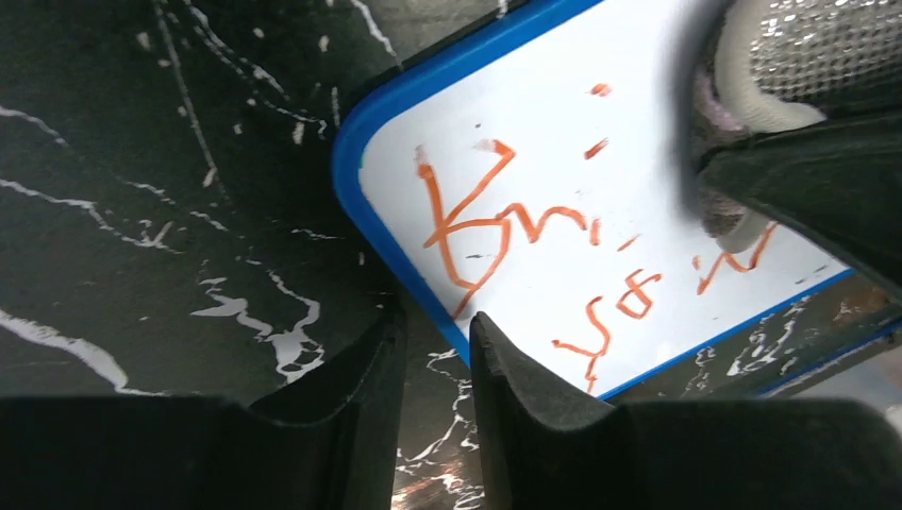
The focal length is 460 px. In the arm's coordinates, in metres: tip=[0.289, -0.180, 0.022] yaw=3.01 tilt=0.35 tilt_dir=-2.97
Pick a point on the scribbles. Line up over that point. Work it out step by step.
Scribbles: pixel (468, 218)
Spot straight below the gripper: (434, 312)
Error right in the image ≈ 0.010 m
Error up in the image ≈ 0.037 m
Image right, in the arm's axes = (cos(yaw), sin(yaw)) = (cos(3.01), sin(3.01)) = (-0.991, 0.131)
Image up, in the arm's axes = (-sin(yaw), cos(yaw)) = (-0.131, -0.991)
Move = error right * image right + error up * image up = 0.010 * (-0.991, 0.131) + 0.037 * (-0.131, -0.991) = (-0.015, -0.035) m
Goal = tip + move = (0.289, -0.180) + (-0.015, -0.035) = (0.274, -0.215) m
Length of the move = sqrt((-0.015)^2 + (-0.035)^2) = 0.038 m
Lined up to begin with (within 0.02 m)? 0.038 >= 0.02, so no
